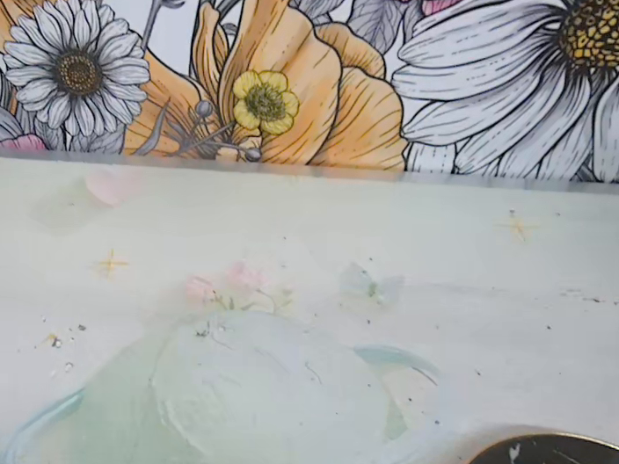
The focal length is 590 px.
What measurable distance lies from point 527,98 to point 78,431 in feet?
1.480

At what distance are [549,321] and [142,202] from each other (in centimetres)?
31.4

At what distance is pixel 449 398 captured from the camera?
1.255 feet

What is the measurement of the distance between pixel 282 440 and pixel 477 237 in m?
0.246

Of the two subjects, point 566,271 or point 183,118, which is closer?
point 566,271

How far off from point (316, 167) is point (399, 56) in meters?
0.114

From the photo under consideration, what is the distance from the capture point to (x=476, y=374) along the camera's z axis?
15.73 inches

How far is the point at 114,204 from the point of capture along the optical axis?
475mm

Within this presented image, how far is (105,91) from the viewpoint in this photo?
1.719ft

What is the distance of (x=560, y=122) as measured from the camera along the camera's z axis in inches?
22.94

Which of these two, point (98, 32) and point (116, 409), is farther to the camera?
point (98, 32)

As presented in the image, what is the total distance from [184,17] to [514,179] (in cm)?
33.6

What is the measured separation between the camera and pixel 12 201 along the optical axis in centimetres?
45.6

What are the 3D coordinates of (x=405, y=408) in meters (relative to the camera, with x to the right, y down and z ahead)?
(0.055, 0.101, 0.371)

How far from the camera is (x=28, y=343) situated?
356mm

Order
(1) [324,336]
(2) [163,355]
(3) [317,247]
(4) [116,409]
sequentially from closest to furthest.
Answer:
(4) [116,409] → (2) [163,355] → (1) [324,336] → (3) [317,247]

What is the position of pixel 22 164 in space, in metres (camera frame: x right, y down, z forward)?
(-0.256, -0.056, 0.496)

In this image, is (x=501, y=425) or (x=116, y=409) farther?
(x=501, y=425)

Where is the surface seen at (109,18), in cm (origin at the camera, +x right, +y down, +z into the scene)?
(-16.9, -16.5, 48.8)

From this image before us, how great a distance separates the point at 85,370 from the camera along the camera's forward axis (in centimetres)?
34.9

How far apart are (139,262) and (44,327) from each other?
0.086 metres

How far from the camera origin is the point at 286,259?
45.5cm

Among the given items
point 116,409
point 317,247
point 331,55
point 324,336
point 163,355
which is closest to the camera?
point 116,409
